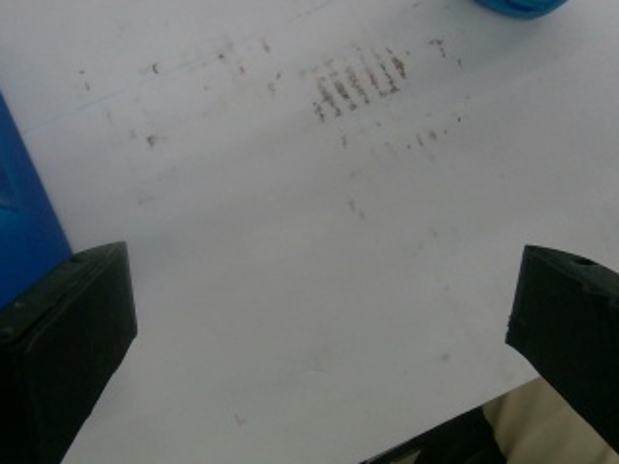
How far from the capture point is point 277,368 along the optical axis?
0.289 metres

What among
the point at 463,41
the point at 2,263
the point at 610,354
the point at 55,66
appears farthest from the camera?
the point at 463,41

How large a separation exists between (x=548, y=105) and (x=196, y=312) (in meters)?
0.293

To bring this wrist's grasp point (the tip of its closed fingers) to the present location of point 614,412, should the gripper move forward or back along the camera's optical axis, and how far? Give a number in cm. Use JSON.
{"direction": "back", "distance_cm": 4.1}

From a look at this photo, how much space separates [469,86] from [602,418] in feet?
0.917

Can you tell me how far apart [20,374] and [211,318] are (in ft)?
0.761

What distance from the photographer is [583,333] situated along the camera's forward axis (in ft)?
0.260

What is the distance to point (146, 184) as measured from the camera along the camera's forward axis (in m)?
0.282

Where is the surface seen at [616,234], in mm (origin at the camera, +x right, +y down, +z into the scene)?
(221, 2, 319)

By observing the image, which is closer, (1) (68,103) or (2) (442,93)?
(1) (68,103)

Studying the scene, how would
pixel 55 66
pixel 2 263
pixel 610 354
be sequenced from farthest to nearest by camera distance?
pixel 55 66, pixel 2 263, pixel 610 354

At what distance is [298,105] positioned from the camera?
0.296 meters

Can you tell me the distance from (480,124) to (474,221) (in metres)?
0.070

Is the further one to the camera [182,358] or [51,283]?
[182,358]

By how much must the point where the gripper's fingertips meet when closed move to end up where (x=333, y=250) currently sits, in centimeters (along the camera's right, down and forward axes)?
(1.5, 0.5, 18.2)

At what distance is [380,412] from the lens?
29.5cm

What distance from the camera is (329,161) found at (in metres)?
0.297

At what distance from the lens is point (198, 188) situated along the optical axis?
0.286 metres

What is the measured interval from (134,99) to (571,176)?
1.039 feet

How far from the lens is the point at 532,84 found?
31.6cm

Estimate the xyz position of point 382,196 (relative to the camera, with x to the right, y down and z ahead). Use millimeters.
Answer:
(50, -25, 300)

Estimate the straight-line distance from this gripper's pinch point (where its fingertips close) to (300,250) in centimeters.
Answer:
17.9

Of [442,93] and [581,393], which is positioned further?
[442,93]

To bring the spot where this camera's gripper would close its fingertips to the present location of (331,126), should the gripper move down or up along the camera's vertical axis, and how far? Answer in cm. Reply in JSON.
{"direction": "up", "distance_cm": 8.2}

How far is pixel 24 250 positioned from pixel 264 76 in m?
0.188

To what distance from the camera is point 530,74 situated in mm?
316

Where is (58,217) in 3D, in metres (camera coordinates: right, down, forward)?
(-0.172, -0.010, 0.275)
